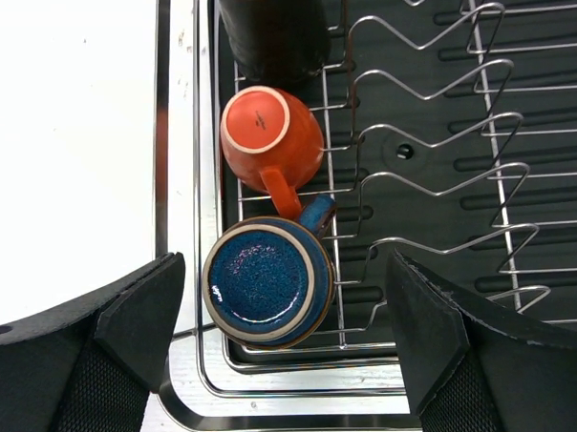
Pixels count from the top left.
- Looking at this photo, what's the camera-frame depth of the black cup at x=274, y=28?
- It's roughly 208mm from the lens.
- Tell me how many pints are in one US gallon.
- Eight pints.
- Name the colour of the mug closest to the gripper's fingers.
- The mug closest to the gripper's fingers is blue, with a tan rim around its base.
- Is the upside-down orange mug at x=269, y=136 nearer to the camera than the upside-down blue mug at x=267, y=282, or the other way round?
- I'd say the upside-down blue mug.
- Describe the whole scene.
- A metal wire dish rack sits beside a plain white surface, with an orange mug and a blue mug resting upside down along its left side. A dark, cup-like object stands behind them at the top, and the wavy wire dividers to the right are empty. Two black gripper fingers reach in from the bottom corners.
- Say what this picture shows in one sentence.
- The picture shows a gripper's view of a wire dish rack holding a few upturned mugs on its left side.
